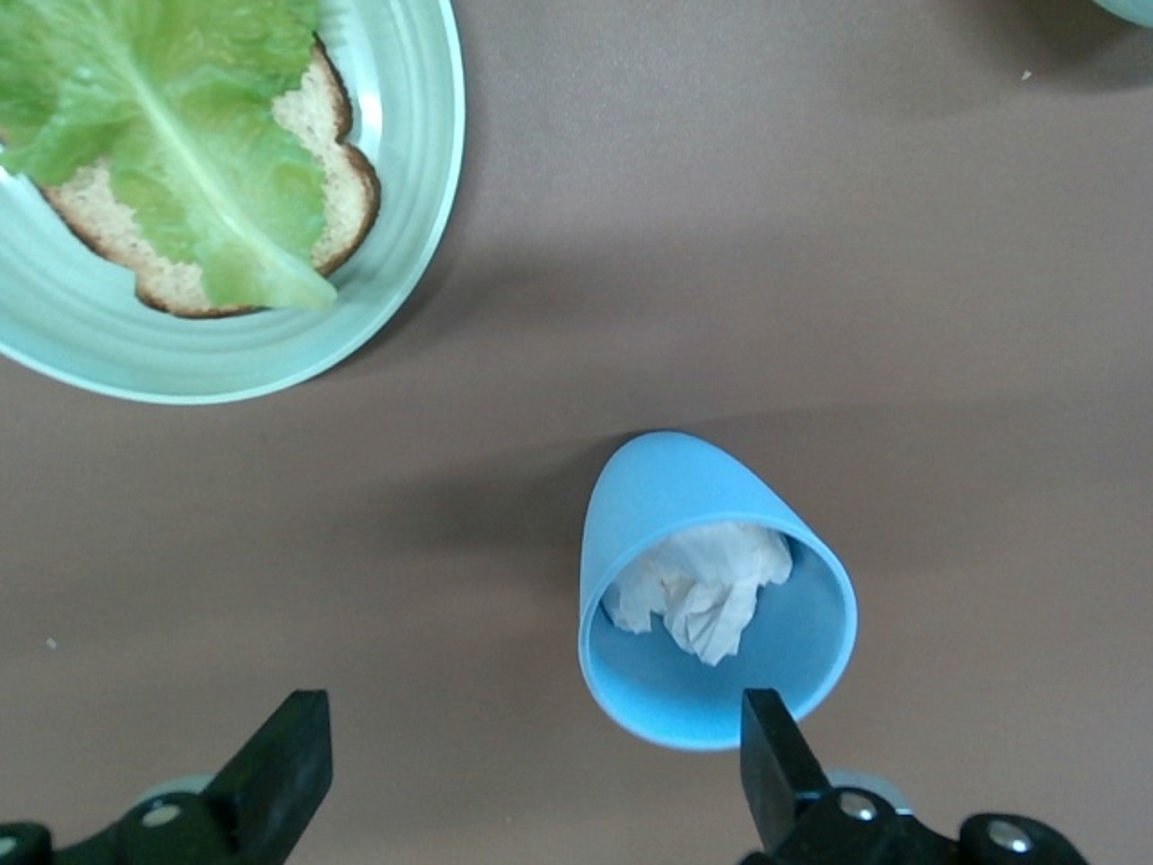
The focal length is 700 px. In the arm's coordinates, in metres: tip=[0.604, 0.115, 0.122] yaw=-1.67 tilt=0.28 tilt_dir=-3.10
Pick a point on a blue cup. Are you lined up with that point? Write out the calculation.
Blue cup: pixel (667, 482)
Going straight down, the gripper lands at: (542, 479)
Error right in the image ≈ 0.042 m
Error up in the image ≈ 0.022 m
Image right, in the arm's axes = (cos(yaw), sin(yaw)) = (cos(-1.67), sin(-1.67)) = (-0.099, -0.995)
Image up, in the arm's axes = (-sin(yaw), cos(yaw)) = (0.995, -0.099)
Move = error right · image right + error up · image up = 0.042 · (-0.099, -0.995) + 0.022 · (0.995, -0.099) = (0.018, -0.044) m
Goal = tip + move = (0.604, 0.115) + (0.018, -0.044) = (0.622, 0.071) m
Distance to move = √(0.018² + (-0.044)²) = 0.048 m
Lined up (within 0.02 m)? 0.048 ≥ 0.02, so no
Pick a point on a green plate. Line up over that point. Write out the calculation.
Green plate: pixel (74, 323)
Going straight down, the gripper lands at: (542, 479)
Error right in the image ≈ -0.160 m
Error up in the image ≈ 0.073 m
Image right, in the arm's axes = (cos(yaw), sin(yaw)) = (cos(-1.67), sin(-1.67)) = (-0.099, -0.995)
Image up, in the arm's axes = (-sin(yaw), cos(yaw)) = (0.995, -0.099)
Move = error right · image right + error up · image up = -0.160 · (-0.099, -0.995) + 0.073 · (0.995, -0.099) = (0.088, 0.152) m
Goal = tip + move = (0.604, 0.115) + (0.088, 0.152) = (0.692, 0.267) m
Distance to move = √(0.088² + 0.152²) = 0.176 m
Already lined up (within 0.02 m)? 0.176 ≥ 0.02, so no
